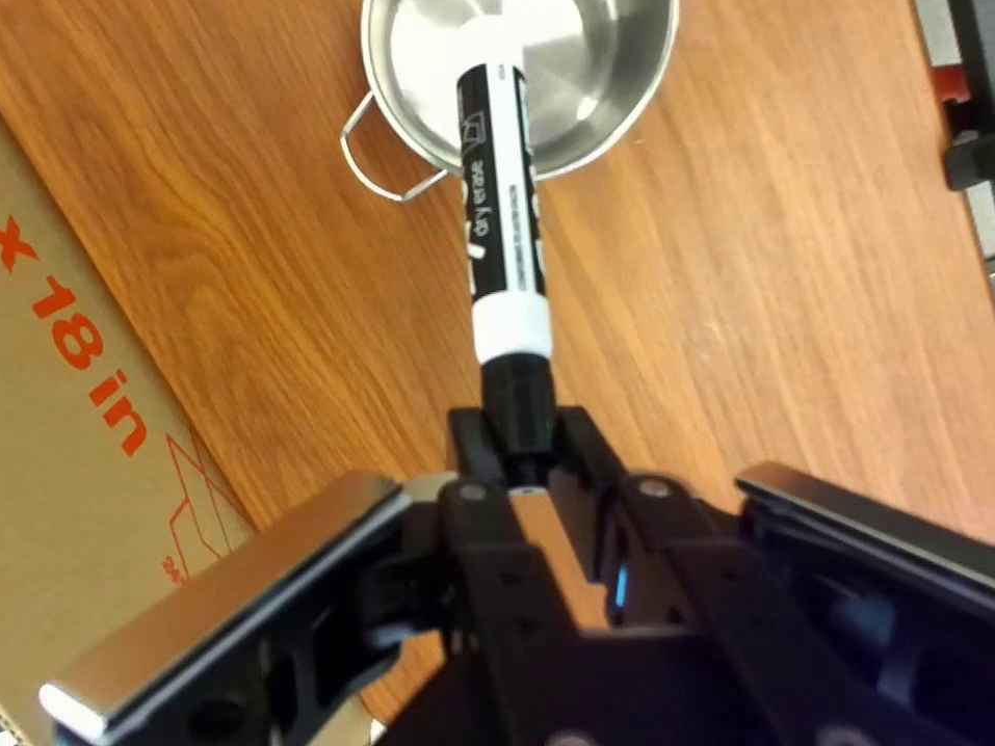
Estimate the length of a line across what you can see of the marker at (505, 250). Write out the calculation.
Physical size ≈ 1.7 cm
Edges: (468, 253), (541, 248)
Size in the image = √((541 - 468)² + (253 - 248)²) = 73 px
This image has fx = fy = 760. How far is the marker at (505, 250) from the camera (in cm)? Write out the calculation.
Depth = focal length · physical size / size in the image = 760 · 1.7 / 73 = 17.7 cm
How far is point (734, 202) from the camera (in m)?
0.314
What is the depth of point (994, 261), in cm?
34.2
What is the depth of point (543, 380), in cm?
16.7
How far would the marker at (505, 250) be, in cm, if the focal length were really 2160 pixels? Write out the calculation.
Depth = focal length · physical size / size in the image = 2160 · 1.7 / 73 = 50.3 cm
